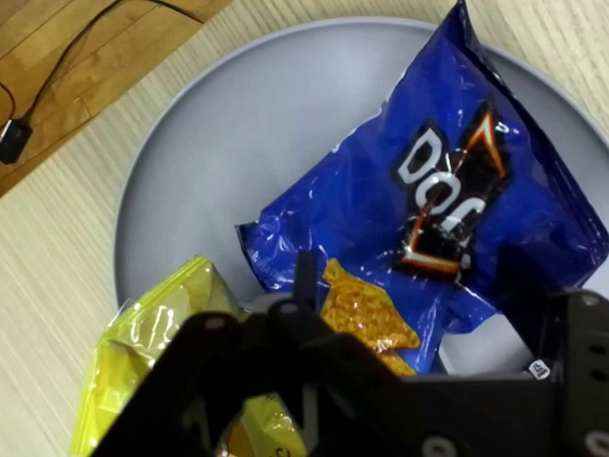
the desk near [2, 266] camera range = 30.8 cm
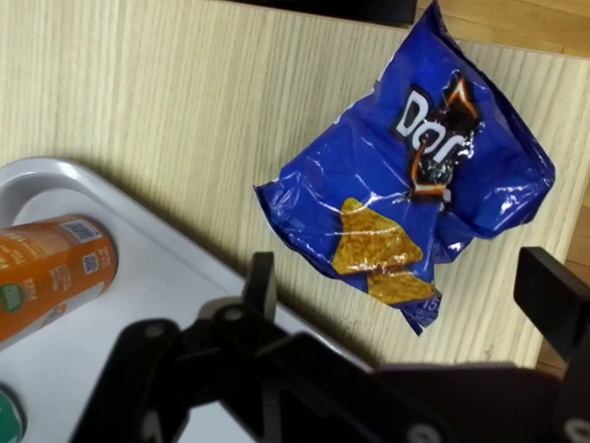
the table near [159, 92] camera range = 27.8 cm
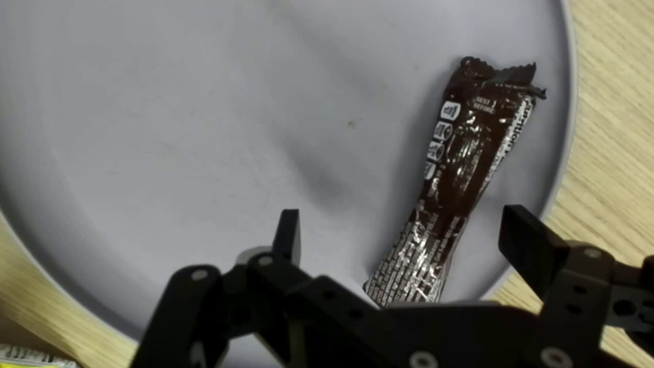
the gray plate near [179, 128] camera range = 18.2 cm
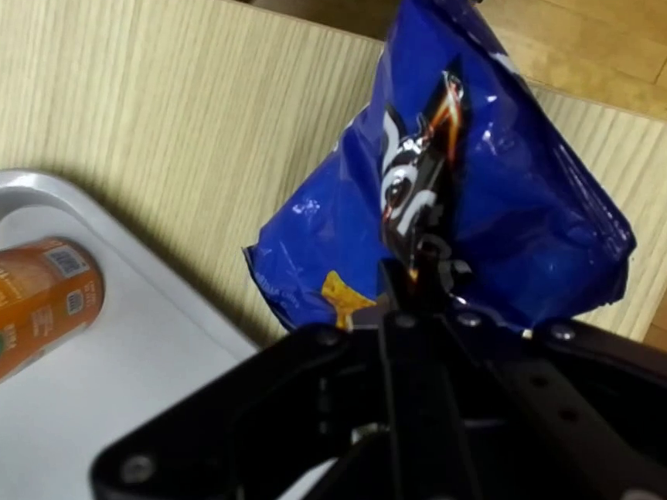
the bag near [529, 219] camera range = 14.7 cm
